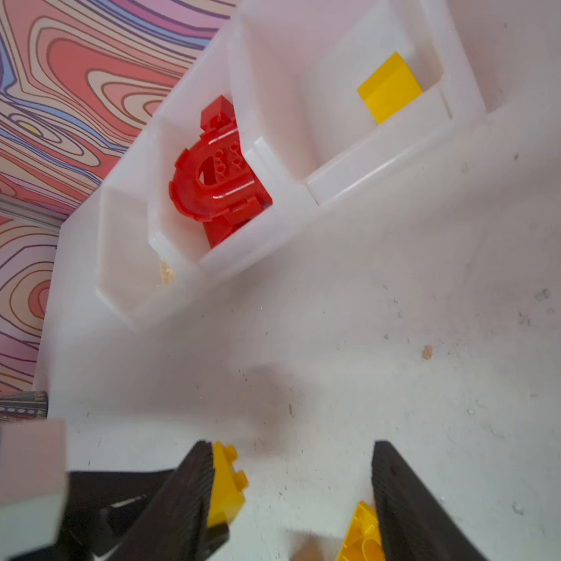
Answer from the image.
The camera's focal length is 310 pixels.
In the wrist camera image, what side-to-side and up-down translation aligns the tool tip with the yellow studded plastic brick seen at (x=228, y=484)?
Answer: Left by 0.031 m, down by 0.085 m.
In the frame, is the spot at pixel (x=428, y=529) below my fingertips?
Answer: Yes.
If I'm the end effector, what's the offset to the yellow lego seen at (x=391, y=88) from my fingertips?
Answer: Right by 0.071 m, up by 0.100 m, forward by 0.174 m.
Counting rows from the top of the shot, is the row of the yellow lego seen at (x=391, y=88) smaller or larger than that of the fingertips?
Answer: Smaller.
